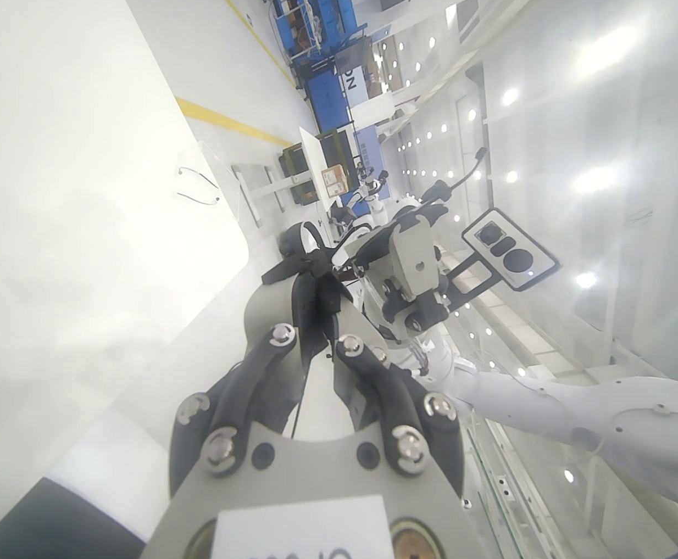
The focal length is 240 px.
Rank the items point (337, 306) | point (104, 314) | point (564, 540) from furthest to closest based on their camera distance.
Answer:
point (564, 540), point (104, 314), point (337, 306)

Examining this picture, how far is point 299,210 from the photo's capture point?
127.82 inches

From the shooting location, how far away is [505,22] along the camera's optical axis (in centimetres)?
433.4

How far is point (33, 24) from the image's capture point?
214mm

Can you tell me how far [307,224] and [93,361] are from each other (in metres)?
2.293

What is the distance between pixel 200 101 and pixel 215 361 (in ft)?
5.784

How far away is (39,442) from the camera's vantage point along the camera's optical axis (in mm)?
154

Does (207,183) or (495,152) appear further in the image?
(495,152)

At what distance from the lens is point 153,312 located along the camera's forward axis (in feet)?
0.848

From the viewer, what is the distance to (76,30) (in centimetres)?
25.4

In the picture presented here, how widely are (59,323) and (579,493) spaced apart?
764.5 centimetres

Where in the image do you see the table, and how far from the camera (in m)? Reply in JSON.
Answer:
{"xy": [66, 202], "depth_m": 0.205}

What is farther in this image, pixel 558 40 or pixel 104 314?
pixel 558 40

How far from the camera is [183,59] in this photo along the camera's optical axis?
5.271 ft

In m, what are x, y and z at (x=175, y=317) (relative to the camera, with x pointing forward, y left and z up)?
(0.285, 0.202, -0.046)

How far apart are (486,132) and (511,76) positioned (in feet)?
3.094

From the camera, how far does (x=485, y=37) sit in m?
4.609

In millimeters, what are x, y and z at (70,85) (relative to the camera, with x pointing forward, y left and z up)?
(233, 277, 199)
